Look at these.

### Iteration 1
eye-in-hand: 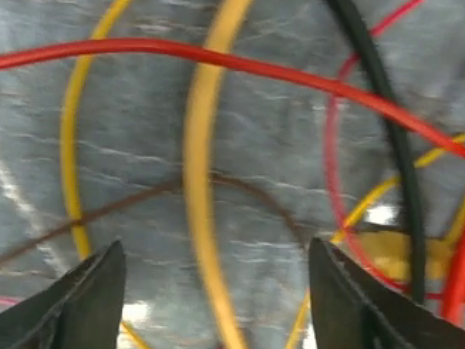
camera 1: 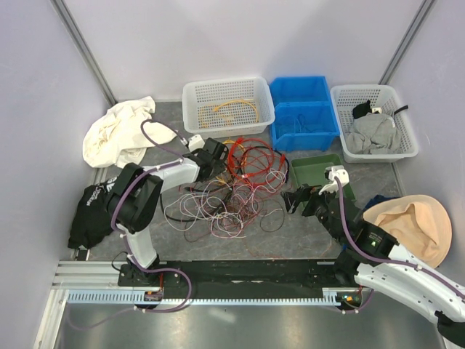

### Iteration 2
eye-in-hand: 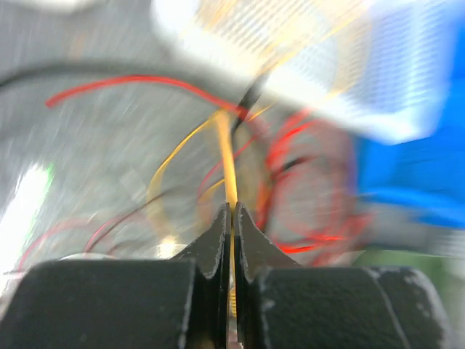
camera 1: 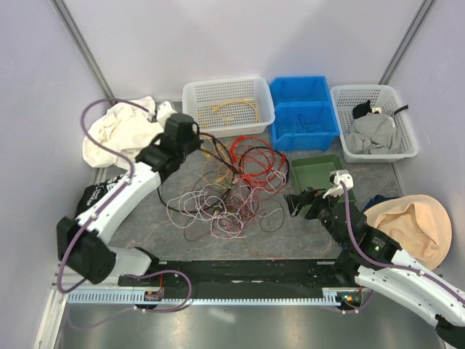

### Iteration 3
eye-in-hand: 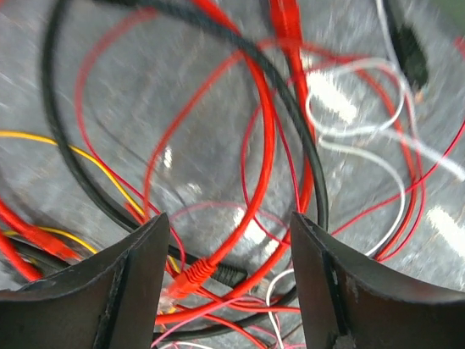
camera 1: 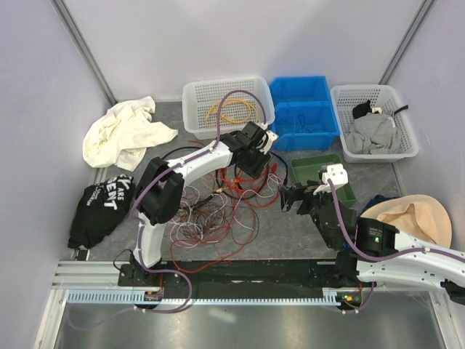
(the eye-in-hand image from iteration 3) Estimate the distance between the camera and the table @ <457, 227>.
220 millimetres

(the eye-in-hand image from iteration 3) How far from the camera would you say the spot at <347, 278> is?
75 millimetres

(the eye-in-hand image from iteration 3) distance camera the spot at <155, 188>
204 millimetres

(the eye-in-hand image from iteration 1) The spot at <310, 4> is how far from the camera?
148 millimetres

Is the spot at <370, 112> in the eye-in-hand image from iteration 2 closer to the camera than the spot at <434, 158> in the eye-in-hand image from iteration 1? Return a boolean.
False

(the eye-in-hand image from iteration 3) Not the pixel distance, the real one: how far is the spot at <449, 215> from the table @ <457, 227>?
11 millimetres

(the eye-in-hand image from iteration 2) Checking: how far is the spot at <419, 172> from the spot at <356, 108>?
238 millimetres

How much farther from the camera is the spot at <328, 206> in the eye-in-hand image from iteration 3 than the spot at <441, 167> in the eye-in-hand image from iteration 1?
39 millimetres

